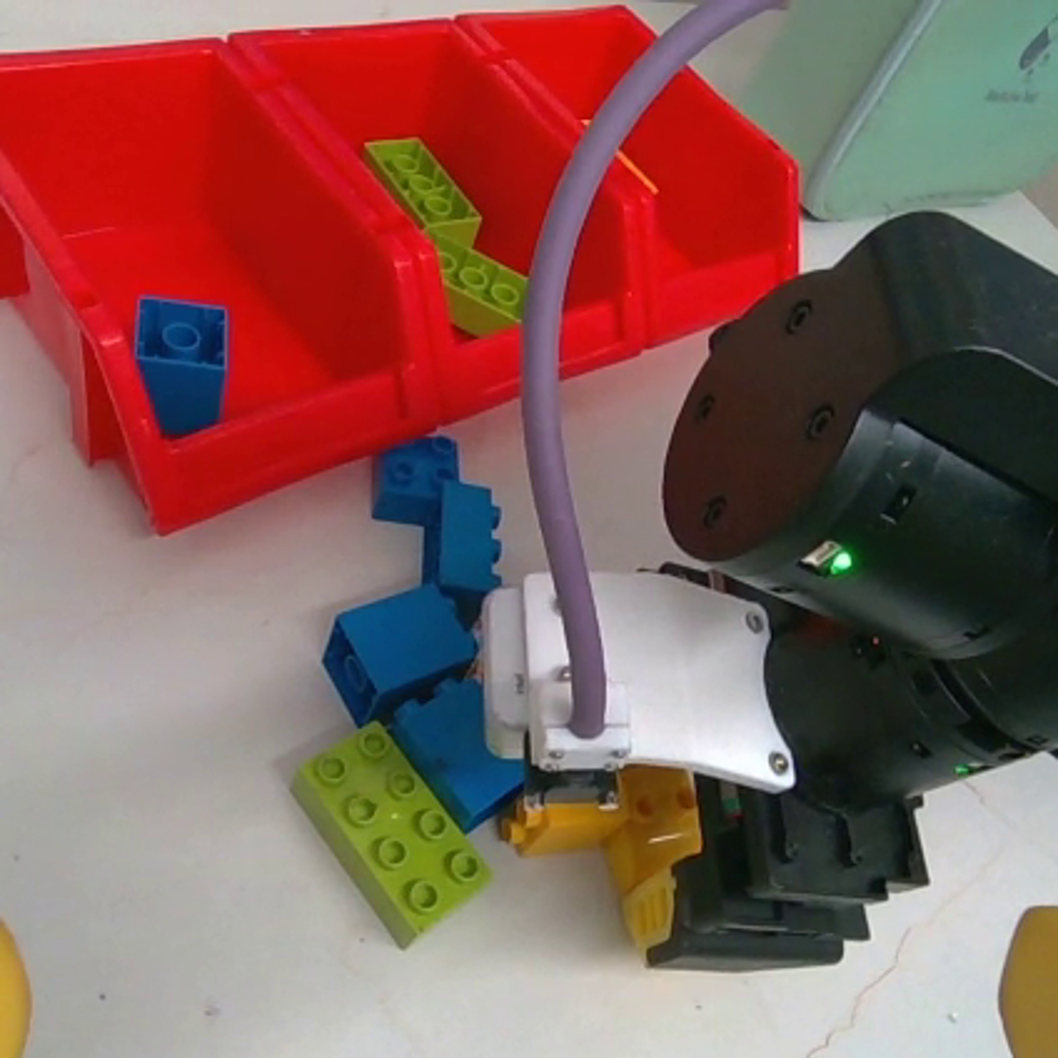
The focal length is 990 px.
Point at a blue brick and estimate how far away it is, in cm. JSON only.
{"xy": [397, 647], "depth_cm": 32.2}
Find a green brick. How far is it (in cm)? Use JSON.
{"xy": [402, 849], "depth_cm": 29.7}
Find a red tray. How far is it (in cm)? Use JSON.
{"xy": [190, 173], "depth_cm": 42.5}
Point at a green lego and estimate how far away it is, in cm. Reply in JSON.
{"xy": [485, 293], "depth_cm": 44.6}
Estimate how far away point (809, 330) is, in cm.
17.5
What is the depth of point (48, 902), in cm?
27.9
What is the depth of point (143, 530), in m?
0.352
